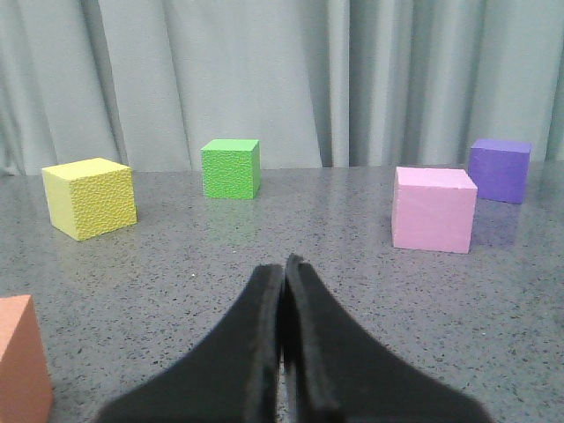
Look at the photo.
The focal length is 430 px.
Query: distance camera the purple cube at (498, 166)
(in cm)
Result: approx. 49.2 cm
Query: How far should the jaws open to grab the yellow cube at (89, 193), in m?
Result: approx. 0.081 m
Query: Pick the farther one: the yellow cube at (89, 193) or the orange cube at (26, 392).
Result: the yellow cube
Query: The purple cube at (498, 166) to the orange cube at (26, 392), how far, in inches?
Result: approx. 18.9 in
